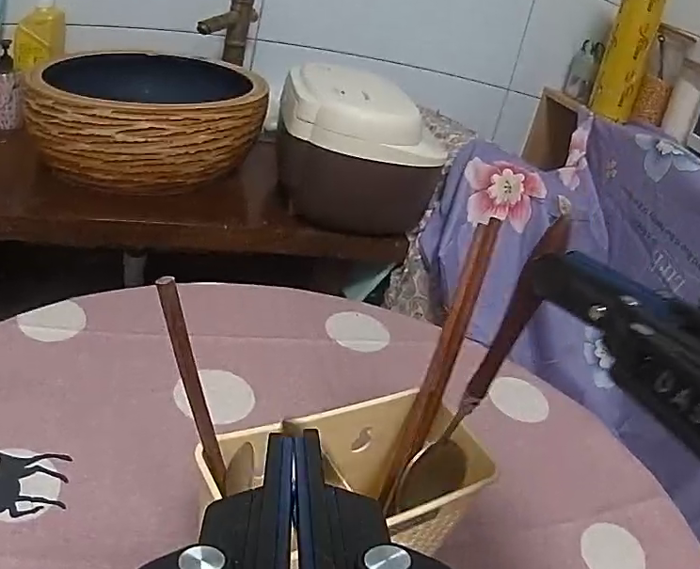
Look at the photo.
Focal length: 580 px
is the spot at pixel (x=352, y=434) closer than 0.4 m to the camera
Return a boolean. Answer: True
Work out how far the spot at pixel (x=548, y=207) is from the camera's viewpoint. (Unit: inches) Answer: 34.9 in
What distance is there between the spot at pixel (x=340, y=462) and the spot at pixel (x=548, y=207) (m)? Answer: 0.694 m
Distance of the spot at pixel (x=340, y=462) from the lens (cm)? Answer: 31.4 cm
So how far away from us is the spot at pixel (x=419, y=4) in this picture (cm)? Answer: 111.1 cm
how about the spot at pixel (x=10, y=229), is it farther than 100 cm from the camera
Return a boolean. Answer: False
